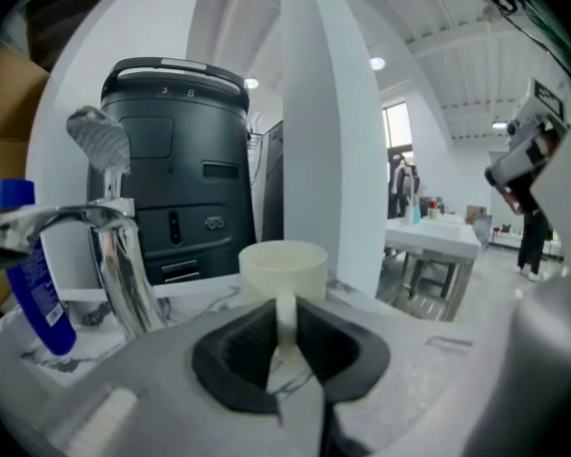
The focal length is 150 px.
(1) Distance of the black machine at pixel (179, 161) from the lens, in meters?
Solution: Approx. 0.334 m.
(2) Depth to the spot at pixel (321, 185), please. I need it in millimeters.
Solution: Approx. 313 mm.
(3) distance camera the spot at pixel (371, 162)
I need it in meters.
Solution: Approx. 0.308 m.
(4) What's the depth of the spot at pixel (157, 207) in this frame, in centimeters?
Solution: Approx. 31.7 cm.
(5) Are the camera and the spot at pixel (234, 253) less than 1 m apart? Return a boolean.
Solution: True
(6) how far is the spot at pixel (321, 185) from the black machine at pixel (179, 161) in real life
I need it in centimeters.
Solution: Approx. 37.2 cm.
